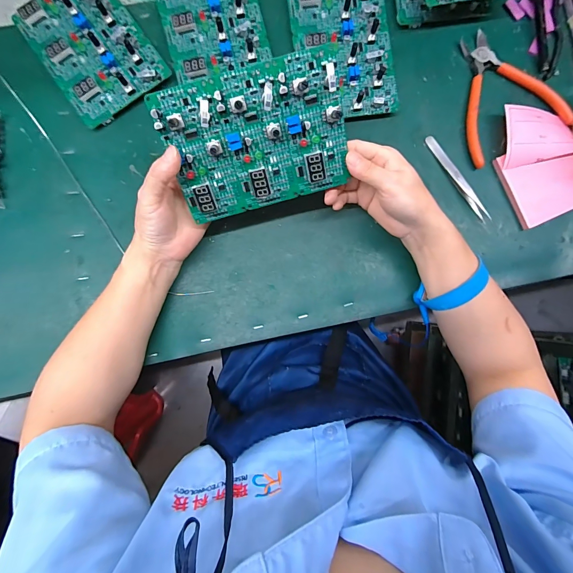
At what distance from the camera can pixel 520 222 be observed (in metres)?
0.350

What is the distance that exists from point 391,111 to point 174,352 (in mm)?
354

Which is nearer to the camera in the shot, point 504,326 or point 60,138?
point 504,326

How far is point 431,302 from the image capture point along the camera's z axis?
321 millimetres

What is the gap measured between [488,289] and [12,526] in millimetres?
423

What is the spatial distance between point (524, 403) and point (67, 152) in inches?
20.19

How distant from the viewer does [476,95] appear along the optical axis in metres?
0.350

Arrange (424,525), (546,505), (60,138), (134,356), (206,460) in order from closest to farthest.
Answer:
1. (424,525)
2. (546,505)
3. (206,460)
4. (134,356)
5. (60,138)

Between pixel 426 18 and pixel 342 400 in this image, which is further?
pixel 426 18

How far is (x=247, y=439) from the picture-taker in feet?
0.870

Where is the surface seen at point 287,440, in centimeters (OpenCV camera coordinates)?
(0.1, 13.5, 27.5)

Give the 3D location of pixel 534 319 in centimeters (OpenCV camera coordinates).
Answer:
(89.5, 11.9, 113.1)

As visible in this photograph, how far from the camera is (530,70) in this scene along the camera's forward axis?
357 millimetres

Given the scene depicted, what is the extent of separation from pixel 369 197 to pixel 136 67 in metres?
0.282

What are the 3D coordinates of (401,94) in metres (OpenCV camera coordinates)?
(0.131, -0.219, 0.357)

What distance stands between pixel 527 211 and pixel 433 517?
332mm

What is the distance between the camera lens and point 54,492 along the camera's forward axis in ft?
0.737

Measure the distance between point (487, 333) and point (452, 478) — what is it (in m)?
0.138

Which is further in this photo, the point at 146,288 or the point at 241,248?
the point at 241,248

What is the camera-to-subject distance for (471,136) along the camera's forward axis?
349 millimetres

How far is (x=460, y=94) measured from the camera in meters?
0.356

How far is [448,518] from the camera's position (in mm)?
168

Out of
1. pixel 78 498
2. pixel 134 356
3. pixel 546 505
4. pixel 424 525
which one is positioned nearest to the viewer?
pixel 424 525
